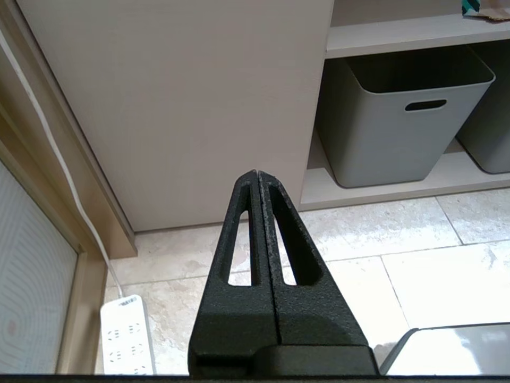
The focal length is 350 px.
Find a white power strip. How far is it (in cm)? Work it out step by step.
Position in the image: (127, 344)
Edge pixels: (101, 338), (149, 334)
Size in the image = √((149 - 101)² + (338 - 334)²) = 48 px
True size ≈ 10.0 cm
Depth = focal length × true size / size in the image = 350 × 10.0 / 48 = 72.9 cm
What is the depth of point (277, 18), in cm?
47.3
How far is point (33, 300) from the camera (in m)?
0.55
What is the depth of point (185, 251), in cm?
84.9
